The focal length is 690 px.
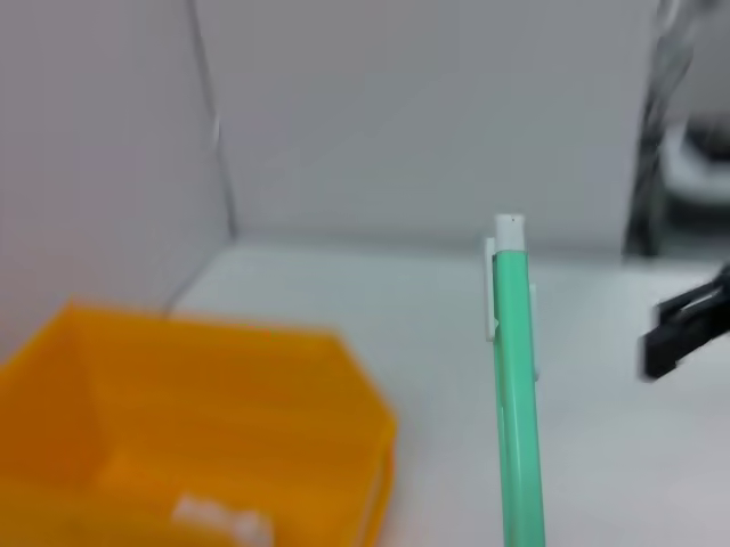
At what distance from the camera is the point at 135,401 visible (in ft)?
1.484

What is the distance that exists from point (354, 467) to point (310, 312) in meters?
0.191

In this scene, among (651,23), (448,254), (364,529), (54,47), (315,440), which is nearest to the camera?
(364,529)

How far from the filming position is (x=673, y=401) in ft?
1.539

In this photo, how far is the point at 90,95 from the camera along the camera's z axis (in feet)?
1.706

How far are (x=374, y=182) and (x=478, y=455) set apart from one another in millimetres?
320

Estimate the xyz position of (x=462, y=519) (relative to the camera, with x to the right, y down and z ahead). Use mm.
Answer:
(62, 143, 410)

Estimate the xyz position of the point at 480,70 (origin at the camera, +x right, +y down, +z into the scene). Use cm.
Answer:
(10.5, -17.7, 59.7)

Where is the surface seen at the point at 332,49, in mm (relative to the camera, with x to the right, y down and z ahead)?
(-22, -201, 617)

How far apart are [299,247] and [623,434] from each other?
1.154 feet

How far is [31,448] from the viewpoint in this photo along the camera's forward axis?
39.7 cm

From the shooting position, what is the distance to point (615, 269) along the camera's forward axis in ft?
1.951

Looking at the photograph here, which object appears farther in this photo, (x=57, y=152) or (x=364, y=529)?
(x=57, y=152)

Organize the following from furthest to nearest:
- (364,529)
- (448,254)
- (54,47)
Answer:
(448,254), (54,47), (364,529)

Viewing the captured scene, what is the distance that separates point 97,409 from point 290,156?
0.330m

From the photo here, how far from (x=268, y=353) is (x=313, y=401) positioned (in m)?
0.040

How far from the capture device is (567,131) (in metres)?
0.610

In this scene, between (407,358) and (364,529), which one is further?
(407,358)

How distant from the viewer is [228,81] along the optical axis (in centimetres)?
66.0

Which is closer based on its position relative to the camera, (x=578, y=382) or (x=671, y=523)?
(x=671, y=523)

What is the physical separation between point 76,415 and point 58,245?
0.459ft

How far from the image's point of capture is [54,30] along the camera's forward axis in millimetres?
478

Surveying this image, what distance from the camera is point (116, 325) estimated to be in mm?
421
